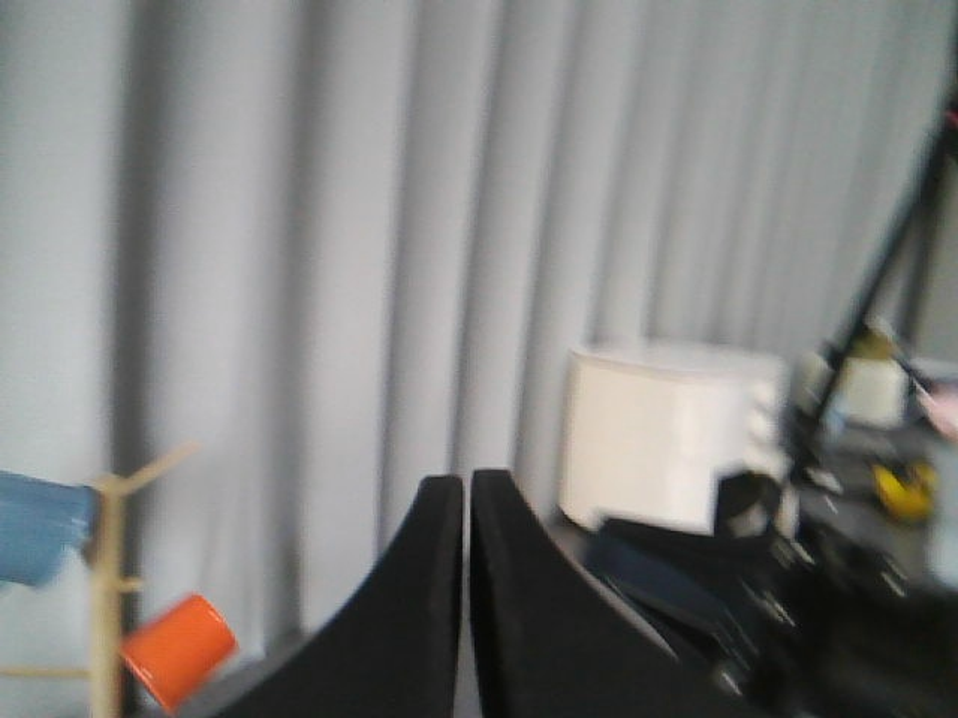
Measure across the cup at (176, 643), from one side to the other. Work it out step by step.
Physical size ≈ 5.8 cm
Edge pixels: (156, 618), (205, 678)
Size in pixels = √((205 − 156)² + (678 − 618)²) = 77 px
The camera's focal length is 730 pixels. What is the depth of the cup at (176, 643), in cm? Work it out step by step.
Depth = focal length × physical size / size in pixels = 730 × 5.8 / 77 = 55.0 cm
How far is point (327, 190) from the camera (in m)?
0.747
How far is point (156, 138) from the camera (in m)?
0.624
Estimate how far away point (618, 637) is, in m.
0.069
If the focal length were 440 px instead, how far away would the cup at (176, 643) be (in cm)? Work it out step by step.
Depth = focal length × physical size / size in pixels = 440 × 5.8 / 77 = 33.1 cm
